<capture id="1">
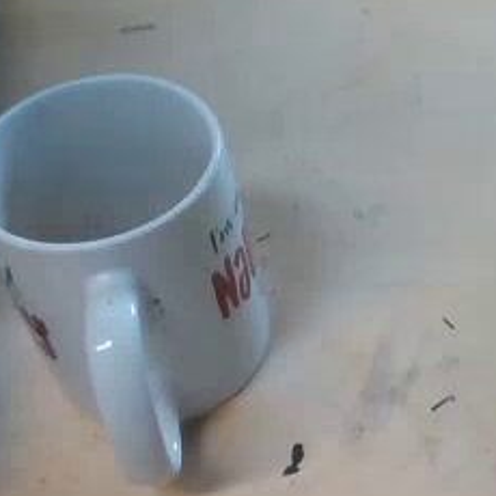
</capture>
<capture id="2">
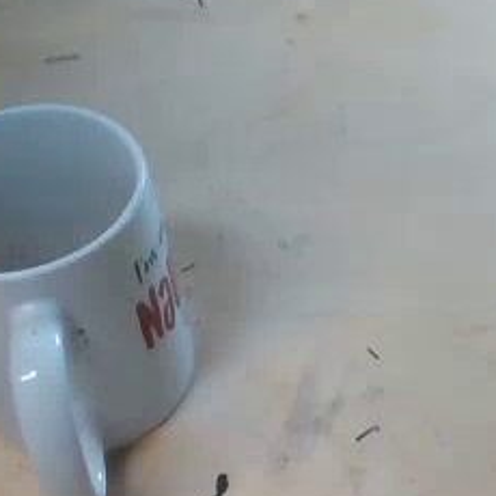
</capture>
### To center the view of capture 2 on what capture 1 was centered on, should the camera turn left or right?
left

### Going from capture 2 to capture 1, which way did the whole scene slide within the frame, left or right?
right

